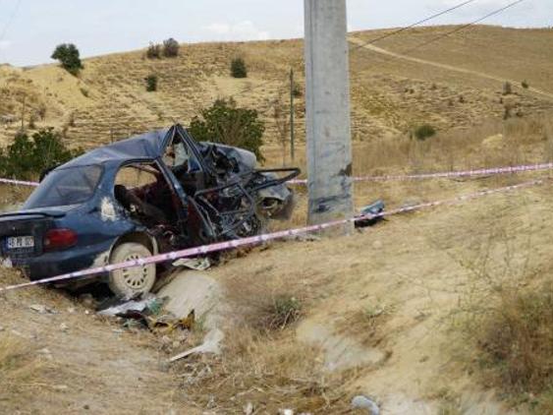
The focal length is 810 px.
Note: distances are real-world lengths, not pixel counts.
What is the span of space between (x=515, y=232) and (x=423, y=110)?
55453mm

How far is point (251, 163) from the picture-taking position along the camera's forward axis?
1030 centimetres

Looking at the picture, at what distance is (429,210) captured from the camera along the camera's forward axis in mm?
10650

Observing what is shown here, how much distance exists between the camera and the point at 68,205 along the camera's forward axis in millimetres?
8955

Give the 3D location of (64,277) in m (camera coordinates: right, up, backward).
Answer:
(-2.09, -0.69, -7.93)

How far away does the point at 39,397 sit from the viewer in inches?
200

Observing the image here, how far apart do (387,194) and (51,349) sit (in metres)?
7.73

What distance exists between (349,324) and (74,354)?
7.35 feet

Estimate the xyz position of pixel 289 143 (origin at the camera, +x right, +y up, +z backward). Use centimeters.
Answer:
(72, 365, -4610)

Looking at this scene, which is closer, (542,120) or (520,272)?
(520,272)

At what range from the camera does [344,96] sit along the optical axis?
32.3 feet

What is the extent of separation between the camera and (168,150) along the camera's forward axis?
9.87m

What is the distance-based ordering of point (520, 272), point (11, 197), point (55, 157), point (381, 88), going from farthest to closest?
1. point (381, 88)
2. point (55, 157)
3. point (11, 197)
4. point (520, 272)

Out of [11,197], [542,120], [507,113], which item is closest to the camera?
[542,120]

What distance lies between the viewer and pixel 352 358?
5.48 metres

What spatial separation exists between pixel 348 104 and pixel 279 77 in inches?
2496

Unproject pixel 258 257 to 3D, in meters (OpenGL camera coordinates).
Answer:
(-0.19, -0.53, -8.74)

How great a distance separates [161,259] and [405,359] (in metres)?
3.32

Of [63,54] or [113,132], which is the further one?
[63,54]

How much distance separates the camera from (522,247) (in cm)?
625

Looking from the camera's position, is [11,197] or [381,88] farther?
[381,88]

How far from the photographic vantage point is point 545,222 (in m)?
6.98

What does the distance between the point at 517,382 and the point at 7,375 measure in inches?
127
